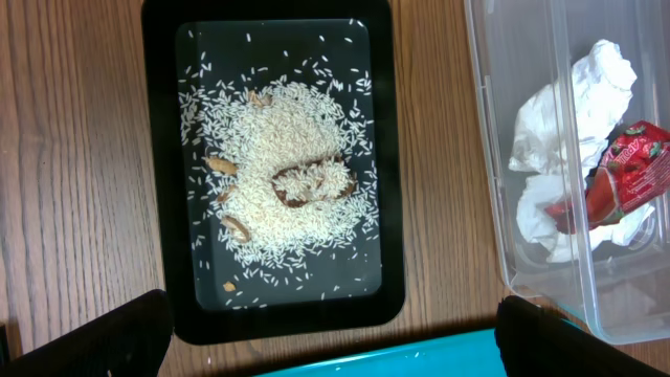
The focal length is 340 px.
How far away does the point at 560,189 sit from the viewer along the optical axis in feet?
0.92

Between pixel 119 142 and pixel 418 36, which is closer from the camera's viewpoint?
pixel 119 142

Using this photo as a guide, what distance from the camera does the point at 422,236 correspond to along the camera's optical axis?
0.32 metres

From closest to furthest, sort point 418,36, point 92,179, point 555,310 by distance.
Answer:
point 92,179
point 418,36
point 555,310

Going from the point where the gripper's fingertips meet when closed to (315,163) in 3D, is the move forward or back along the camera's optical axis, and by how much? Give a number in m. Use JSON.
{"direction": "forward", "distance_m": 0.202}

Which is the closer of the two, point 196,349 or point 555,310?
point 196,349

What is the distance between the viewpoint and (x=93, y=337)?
66 mm

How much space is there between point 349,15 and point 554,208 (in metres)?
0.25

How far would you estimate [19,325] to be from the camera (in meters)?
0.28

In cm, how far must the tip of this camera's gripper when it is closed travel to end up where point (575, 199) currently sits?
21.4

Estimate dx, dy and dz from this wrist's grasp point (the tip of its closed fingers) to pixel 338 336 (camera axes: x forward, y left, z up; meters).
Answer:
(0.217, -0.003, -0.101)

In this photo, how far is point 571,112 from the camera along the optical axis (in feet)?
0.73

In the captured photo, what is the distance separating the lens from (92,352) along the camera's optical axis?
0.07m

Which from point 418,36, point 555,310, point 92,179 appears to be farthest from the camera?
point 555,310

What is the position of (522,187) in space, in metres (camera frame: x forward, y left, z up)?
(0.310, -0.171, 0.002)

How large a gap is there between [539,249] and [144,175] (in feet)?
1.19

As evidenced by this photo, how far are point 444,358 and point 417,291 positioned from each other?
0.07 meters

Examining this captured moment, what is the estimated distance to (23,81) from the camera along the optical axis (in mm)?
272

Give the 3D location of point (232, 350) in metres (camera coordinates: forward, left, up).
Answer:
(0.301, 0.092, -0.142)

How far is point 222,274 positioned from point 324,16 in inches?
9.53

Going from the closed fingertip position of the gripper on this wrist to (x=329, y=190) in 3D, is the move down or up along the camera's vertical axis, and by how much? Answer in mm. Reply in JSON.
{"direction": "up", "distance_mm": 34}

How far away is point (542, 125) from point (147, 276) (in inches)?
14.18

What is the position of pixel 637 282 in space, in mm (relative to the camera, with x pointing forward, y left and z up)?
(323, -288, -88)

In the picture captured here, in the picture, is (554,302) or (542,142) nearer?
(542,142)

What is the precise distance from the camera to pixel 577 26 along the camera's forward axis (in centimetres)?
32.6

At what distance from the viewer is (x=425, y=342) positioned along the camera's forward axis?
319 millimetres

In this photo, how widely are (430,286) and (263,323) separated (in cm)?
15.8
